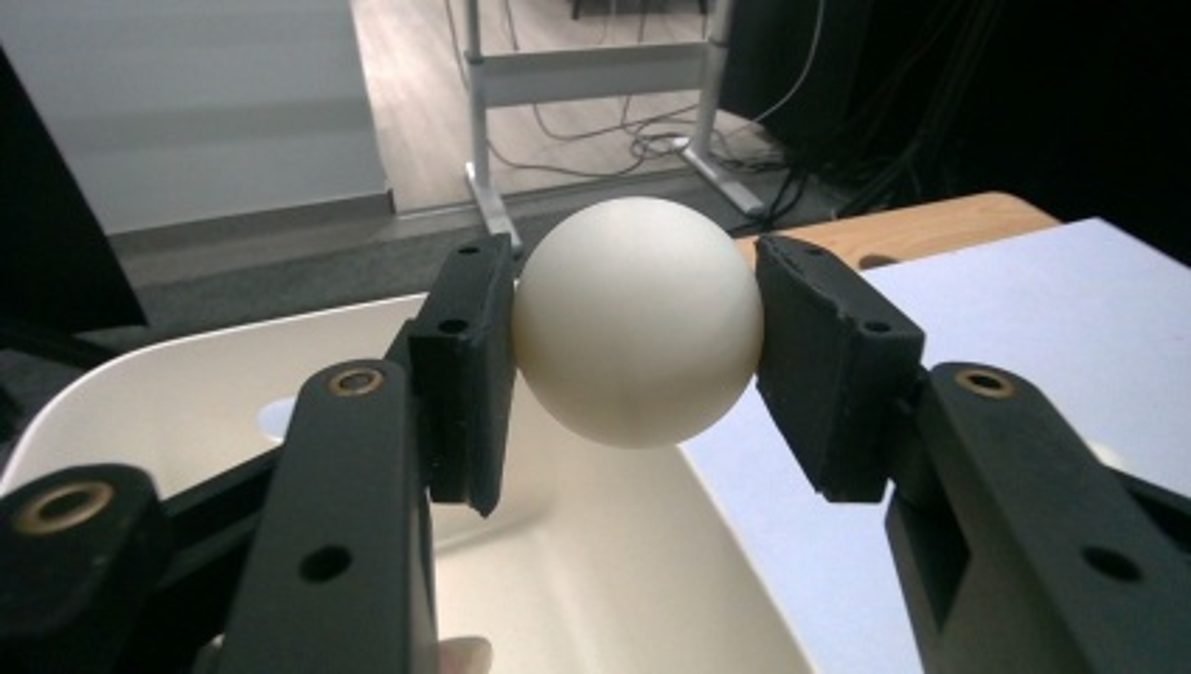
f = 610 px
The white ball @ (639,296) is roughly 43 mm across.
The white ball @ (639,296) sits 101 mm from the camera.
